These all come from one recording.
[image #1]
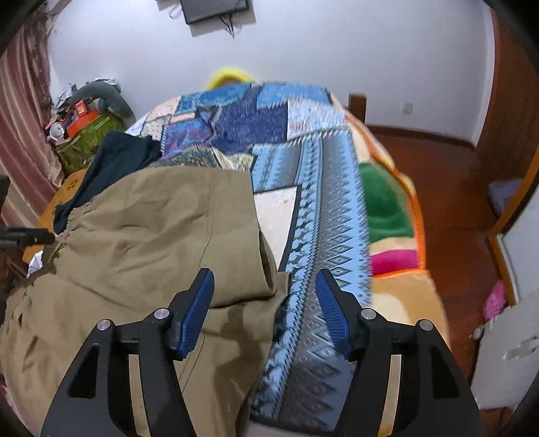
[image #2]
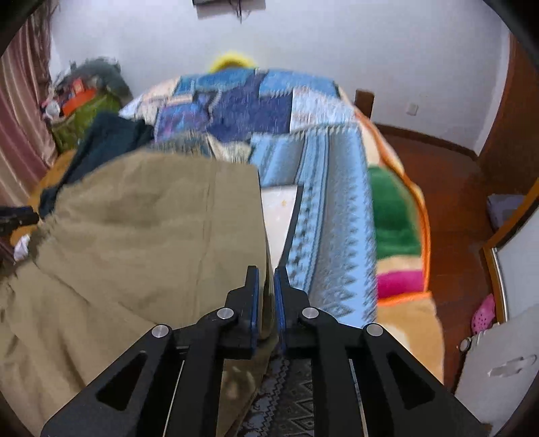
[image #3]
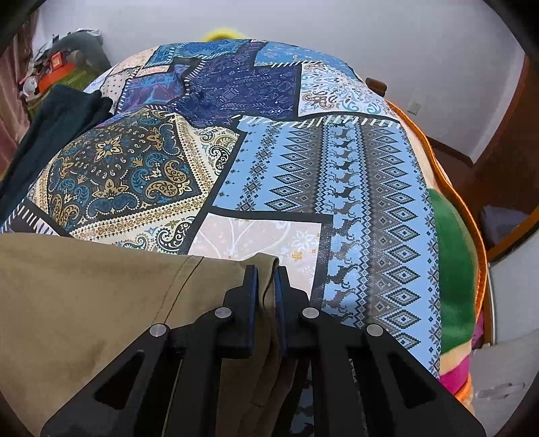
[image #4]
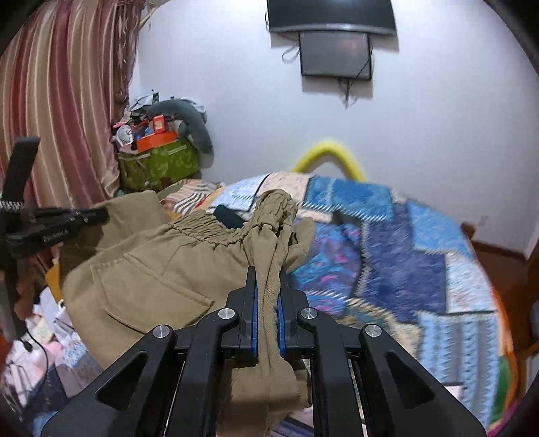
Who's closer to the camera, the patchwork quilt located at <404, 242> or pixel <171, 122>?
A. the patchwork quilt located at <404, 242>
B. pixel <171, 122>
A
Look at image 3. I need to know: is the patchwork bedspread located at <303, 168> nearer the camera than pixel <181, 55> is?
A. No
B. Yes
B
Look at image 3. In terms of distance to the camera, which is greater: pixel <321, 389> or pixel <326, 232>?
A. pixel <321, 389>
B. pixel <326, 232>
B
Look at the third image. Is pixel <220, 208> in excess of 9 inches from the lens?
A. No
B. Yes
A
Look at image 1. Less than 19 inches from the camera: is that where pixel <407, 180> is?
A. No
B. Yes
B
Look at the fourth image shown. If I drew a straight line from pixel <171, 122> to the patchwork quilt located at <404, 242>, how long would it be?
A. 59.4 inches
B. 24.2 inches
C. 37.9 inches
A
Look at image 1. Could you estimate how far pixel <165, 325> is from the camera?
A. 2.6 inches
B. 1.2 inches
A
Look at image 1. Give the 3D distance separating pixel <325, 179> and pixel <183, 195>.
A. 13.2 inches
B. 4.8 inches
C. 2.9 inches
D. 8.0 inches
D
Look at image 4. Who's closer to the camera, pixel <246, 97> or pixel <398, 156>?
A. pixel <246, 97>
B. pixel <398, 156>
B
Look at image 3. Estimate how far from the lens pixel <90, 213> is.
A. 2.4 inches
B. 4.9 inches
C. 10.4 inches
B
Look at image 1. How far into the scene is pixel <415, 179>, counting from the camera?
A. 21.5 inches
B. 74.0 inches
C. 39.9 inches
C
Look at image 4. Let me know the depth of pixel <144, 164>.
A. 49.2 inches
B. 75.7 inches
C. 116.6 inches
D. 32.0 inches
A
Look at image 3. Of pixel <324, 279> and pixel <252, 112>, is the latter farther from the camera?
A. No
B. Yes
B
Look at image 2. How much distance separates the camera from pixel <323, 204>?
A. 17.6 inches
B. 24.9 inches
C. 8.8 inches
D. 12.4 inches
C
